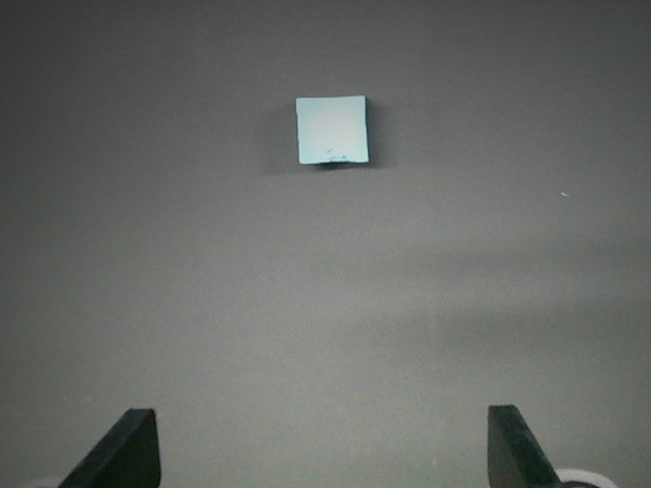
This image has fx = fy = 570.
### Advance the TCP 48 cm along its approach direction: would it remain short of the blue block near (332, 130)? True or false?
False

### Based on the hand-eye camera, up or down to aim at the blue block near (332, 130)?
Up

